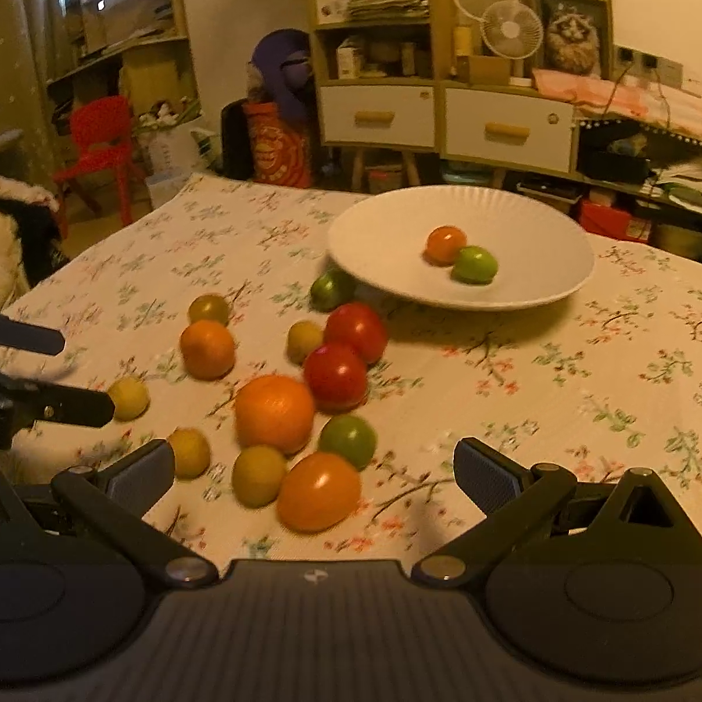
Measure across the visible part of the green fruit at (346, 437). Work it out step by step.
True size ≈ 2.6 cm
Edges: (325, 426), (374, 451)
Size in the image = √((374 − 325)² + (451 − 426)²) = 55 px
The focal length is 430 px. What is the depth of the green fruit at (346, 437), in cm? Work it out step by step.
Distance from the camera = focal length × true size ÷ size in the image = 430 × 2.6 ÷ 55 = 20.3 cm
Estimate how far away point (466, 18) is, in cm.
96.9
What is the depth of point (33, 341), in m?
0.247
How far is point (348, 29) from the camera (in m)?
1.084
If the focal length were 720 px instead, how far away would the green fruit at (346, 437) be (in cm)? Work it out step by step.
Distance from the camera = focal length × true size ÷ size in the image = 720 × 2.6 ÷ 55 = 34.0 cm
